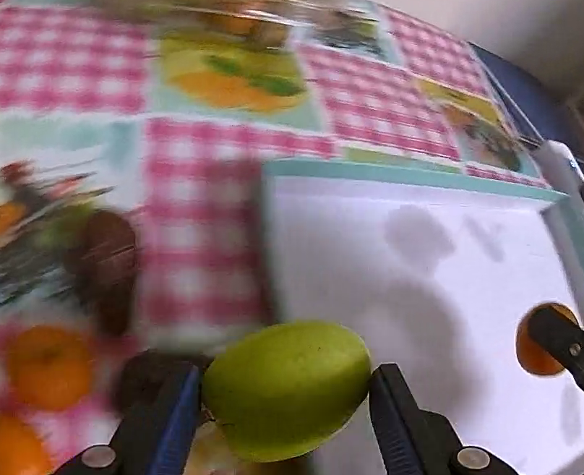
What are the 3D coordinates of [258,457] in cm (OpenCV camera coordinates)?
(-0.9, 6.0, 11.2)

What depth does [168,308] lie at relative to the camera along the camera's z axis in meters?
0.20

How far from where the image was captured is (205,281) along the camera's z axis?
214 millimetres

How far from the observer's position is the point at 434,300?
0.26 m

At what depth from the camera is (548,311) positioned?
170 mm

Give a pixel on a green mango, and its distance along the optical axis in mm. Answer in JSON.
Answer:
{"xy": [288, 390], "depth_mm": 107}

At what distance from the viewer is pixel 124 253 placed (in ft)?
0.58

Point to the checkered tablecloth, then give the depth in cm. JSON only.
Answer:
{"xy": [42, 50], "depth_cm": 23.9}

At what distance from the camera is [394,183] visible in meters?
0.27

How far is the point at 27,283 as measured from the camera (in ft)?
0.58

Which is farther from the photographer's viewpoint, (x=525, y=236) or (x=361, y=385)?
(x=525, y=236)

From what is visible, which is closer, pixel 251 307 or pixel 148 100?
pixel 251 307

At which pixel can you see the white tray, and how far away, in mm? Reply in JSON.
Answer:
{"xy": [418, 267], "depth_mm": 267}

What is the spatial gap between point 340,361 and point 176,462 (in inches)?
1.99

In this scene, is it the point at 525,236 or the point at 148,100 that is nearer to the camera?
the point at 148,100

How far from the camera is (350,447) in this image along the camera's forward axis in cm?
19.6

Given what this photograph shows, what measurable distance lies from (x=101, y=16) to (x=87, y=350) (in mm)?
253

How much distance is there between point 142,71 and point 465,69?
1.195ft

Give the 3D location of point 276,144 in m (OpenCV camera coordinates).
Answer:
(-0.009, -0.057, 0.268)

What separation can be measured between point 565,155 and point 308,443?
1.443ft
